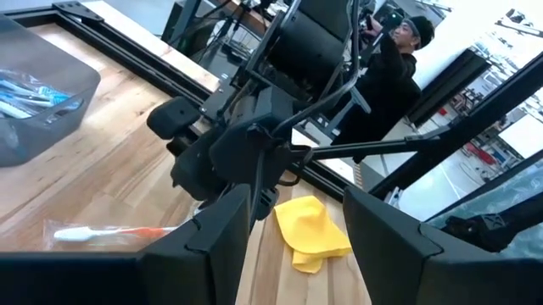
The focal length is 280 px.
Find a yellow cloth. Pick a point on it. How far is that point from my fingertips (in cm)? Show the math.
Where the fingertips would meet: pixel (298, 202), depth ~ 11.0 cm
Yellow cloth: pixel (314, 236), depth ~ 46.0 cm
Ahead = object depth - fingertip depth = 46.0 - 11.0 = 35.0 cm
Right of the fingertips ~ 5.9 cm
Down from the fingertips ~ 11.9 cm
Total distance = sqrt(ahead**2 + right**2 + down**2) = sqrt(35.0**2 + 5.9**2 + 11.9**2) = 37.4 cm
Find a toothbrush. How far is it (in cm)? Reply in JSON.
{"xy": [80, 234], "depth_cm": 29.2}
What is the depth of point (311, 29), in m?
0.242
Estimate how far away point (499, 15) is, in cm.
414.2
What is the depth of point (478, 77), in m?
4.565
